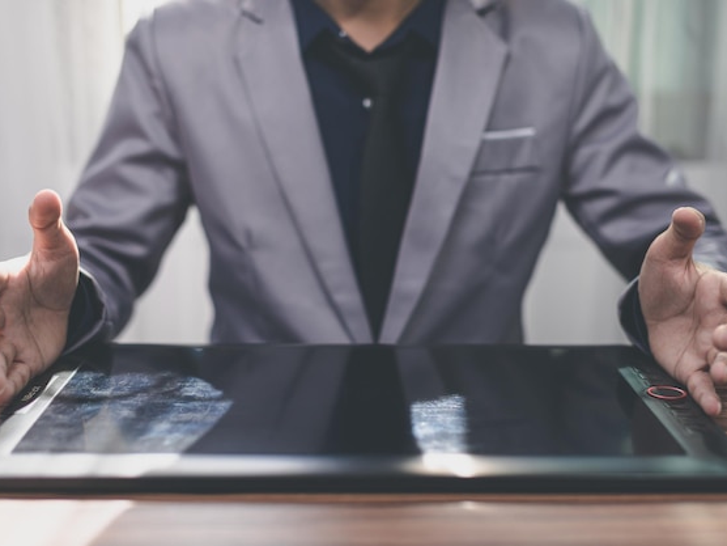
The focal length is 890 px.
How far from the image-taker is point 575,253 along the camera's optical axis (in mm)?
1951

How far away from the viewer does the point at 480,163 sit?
111cm

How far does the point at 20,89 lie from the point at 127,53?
79 cm

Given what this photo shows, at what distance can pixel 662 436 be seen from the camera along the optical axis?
1.76 feet

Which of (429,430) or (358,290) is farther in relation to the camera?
(358,290)

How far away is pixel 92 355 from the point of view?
702mm

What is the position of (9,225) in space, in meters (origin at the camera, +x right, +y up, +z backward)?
(-0.75, 0.10, -1.88)

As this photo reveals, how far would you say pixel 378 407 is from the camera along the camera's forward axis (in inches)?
22.7

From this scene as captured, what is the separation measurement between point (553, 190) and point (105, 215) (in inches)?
22.2

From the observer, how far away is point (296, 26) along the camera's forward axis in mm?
1111

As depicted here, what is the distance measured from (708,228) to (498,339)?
0.98 ft

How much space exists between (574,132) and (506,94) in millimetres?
106

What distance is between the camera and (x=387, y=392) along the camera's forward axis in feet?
2.01

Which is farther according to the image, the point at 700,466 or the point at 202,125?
the point at 202,125

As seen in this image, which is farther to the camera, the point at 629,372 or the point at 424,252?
the point at 424,252

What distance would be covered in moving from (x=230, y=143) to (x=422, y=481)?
0.71 metres

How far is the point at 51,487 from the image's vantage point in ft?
1.57

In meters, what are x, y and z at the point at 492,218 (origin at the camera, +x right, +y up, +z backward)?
(0.16, 0.07, -1.12)

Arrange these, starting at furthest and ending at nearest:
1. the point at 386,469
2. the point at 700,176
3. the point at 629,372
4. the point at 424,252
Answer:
the point at 700,176, the point at 424,252, the point at 629,372, the point at 386,469

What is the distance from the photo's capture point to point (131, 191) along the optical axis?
1.11m

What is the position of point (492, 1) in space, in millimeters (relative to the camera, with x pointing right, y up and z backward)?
(164, 346, -1140)

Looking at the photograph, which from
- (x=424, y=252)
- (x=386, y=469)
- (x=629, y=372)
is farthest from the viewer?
(x=424, y=252)

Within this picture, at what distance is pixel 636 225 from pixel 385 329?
33cm
